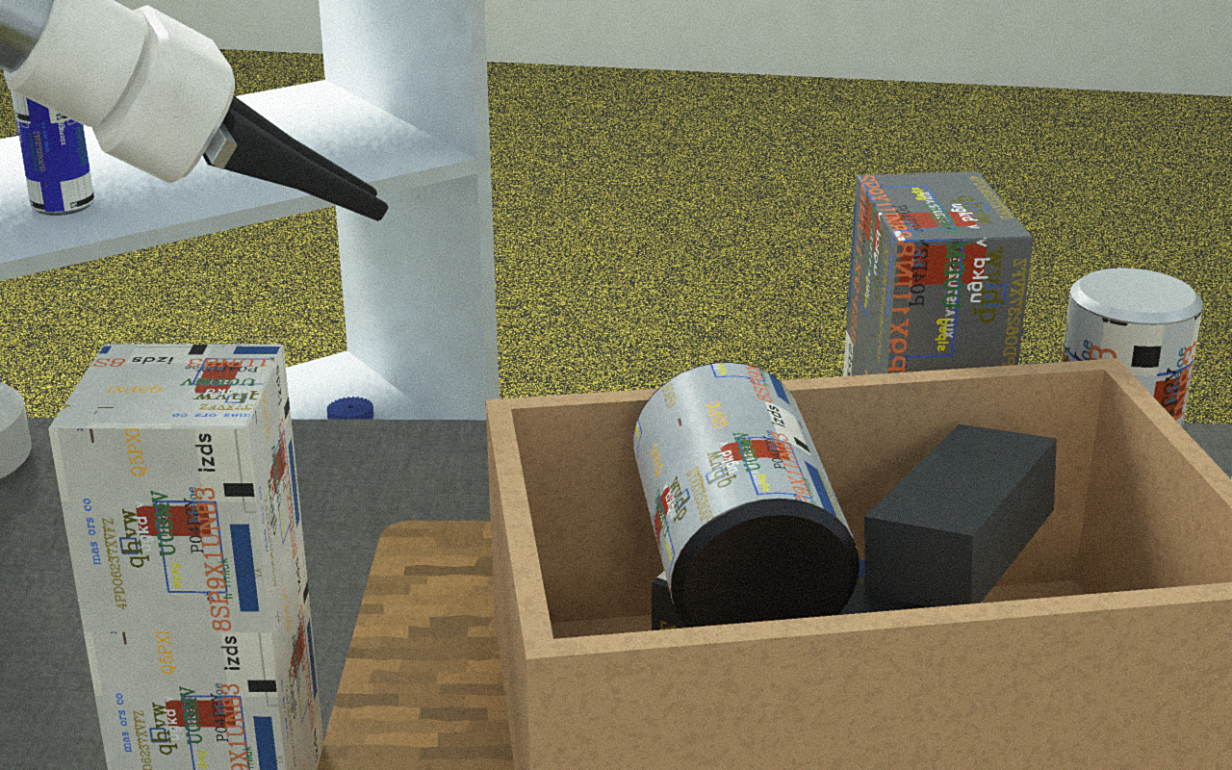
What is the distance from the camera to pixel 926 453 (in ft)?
2.60

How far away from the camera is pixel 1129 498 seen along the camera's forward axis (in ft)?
2.52

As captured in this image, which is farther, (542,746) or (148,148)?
(148,148)

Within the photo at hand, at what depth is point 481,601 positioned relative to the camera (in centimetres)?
82.9

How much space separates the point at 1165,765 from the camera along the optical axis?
647 mm

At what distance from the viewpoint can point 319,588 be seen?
841 mm

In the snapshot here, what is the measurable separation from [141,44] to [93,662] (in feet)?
0.83

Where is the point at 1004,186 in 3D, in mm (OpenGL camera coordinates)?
(783, 401, -3387)

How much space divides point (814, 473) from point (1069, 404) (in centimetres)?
19.2

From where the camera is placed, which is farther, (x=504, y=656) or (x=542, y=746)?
(x=504, y=656)

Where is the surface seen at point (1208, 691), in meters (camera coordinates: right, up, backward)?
(0.224, -0.116, -0.634)

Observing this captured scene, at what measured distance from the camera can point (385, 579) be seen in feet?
2.78

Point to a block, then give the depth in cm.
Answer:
(960, 517), 67.5 cm

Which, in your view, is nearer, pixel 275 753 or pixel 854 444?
pixel 275 753

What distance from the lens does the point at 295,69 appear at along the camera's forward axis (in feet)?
13.62

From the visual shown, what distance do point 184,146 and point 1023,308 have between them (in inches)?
15.81

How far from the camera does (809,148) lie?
3.60 metres

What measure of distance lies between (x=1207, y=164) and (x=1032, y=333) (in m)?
1.00
